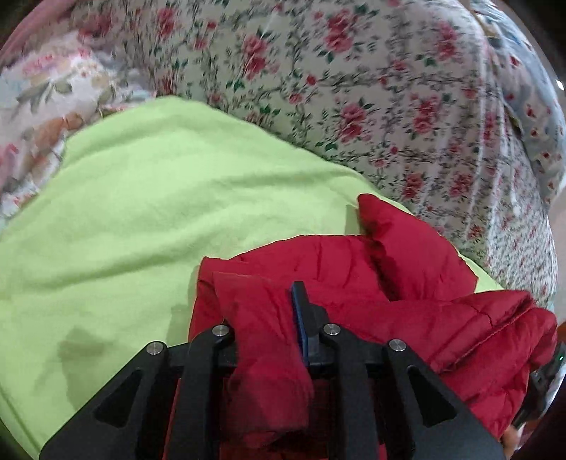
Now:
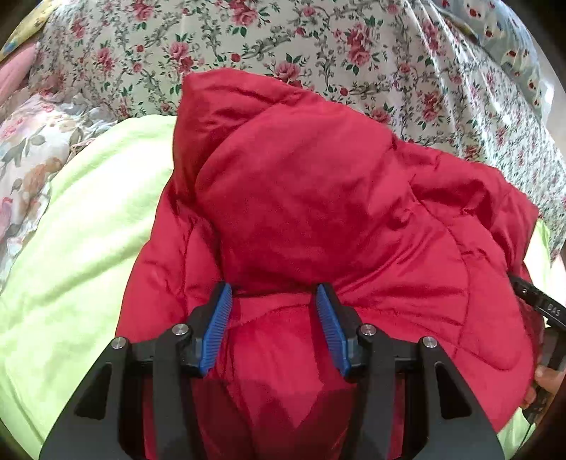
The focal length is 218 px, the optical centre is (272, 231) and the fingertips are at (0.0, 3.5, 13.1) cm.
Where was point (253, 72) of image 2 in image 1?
[321, 102]
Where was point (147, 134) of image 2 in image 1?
[191, 124]
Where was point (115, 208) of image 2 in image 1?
[143, 204]
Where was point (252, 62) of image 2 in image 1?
[325, 91]
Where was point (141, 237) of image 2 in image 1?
[171, 248]
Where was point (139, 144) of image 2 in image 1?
[179, 133]
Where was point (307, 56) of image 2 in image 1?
[379, 107]
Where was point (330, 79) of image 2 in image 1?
[388, 135]
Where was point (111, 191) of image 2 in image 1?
[140, 181]
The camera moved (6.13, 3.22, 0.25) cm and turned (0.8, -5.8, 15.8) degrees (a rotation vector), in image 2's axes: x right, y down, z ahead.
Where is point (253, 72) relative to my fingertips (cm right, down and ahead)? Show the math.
Same point in image 1: (321, 102)
Lens distortion: too large to triangulate
Depth by eye ≈ 21.7 cm
Right of the camera ≈ -2.4 cm
Down from the camera ≈ -19.7 cm
Offset = (right, down, depth) − fingertips = (-2.4, -19.7, 21.7) − (0.0, 3.5, 13.1) = (-2.4, -23.2, 8.6) cm
Would closing now pinch that exact spot? no
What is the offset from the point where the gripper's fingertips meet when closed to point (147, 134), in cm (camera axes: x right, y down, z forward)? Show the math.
Same point in image 1: (191, 124)
Lens distortion: too large to triangulate
Depth by eye ≈ 23.1 cm
Right of the camera ≈ -16.5 cm
Down from the camera ≈ -12.7 cm
Offset = (right, down, depth) − fingertips = (-16.5, -12.7, 23.1) − (0.0, 3.5, 13.1) = (-16.5, -16.2, 10.0) cm
Would closing now pinch that exact spot? no
